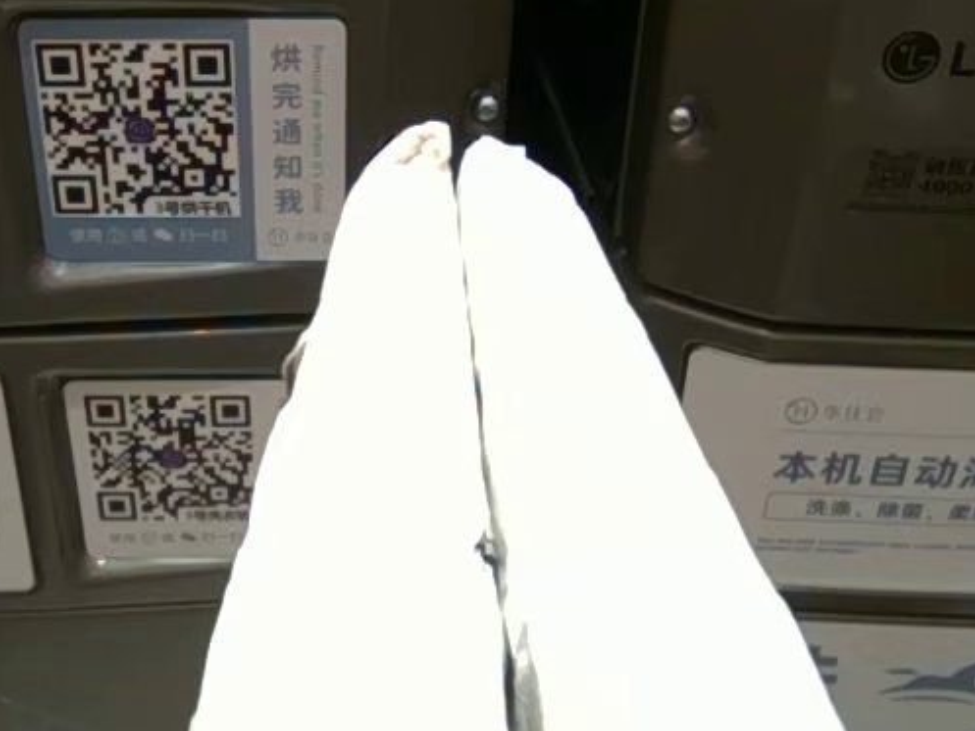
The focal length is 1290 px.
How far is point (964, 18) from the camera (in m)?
0.381
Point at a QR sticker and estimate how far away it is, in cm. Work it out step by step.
Pixel: (140, 97)
Edge pixels: (40, 128), (238, 128)
Size in the image = 238 - 40 = 198 px
Actual size ≈ 6.3 cm
Distance from the camera = focal length × actual size / size in the image = 1290 × 6.3 / 198 = 41.0 cm
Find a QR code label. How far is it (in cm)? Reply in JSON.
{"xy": [165, 434], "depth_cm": 47.5}
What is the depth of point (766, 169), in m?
0.418
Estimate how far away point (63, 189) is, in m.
0.421
